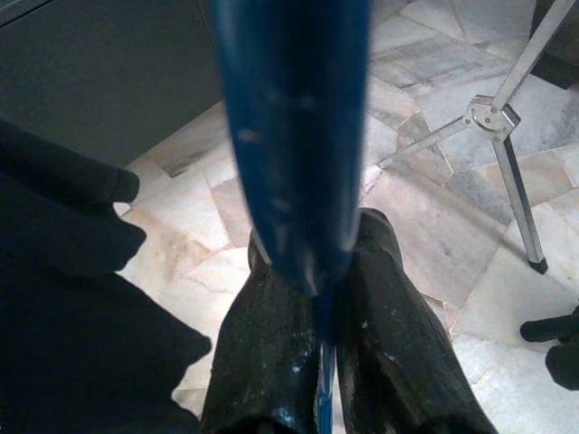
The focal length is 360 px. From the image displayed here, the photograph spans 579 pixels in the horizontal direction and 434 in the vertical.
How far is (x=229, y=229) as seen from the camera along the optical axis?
88.6cm

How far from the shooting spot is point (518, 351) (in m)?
0.671

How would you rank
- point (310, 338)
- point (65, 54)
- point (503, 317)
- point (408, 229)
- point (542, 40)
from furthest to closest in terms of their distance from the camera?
point (408, 229) → point (503, 317) → point (65, 54) → point (542, 40) → point (310, 338)

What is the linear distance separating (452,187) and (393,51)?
51.9cm

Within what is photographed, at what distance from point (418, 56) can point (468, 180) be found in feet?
1.531

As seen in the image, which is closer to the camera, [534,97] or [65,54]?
[65,54]

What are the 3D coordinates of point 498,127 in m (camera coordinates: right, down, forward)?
(0.334, -0.146, 0.575)

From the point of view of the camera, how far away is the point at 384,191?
87.7cm

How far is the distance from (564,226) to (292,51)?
0.926 metres

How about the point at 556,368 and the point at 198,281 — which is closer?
the point at 556,368

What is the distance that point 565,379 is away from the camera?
0.497m

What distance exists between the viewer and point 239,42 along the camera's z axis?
63 mm

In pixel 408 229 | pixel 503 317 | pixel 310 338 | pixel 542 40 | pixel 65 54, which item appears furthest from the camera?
pixel 408 229

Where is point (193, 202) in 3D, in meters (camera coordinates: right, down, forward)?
(-0.249, -0.045, 0.941)

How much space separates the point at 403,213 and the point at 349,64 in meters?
0.813

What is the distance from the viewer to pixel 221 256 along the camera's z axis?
33.61 inches

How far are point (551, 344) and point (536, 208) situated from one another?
29.6cm

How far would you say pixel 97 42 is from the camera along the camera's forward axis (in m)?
0.569

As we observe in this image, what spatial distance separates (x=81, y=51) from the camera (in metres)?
0.561

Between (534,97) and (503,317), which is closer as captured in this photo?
(503,317)

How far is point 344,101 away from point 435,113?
3.329 feet

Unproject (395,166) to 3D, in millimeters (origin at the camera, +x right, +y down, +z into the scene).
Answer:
(267, -132, 908)

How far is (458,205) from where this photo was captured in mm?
832
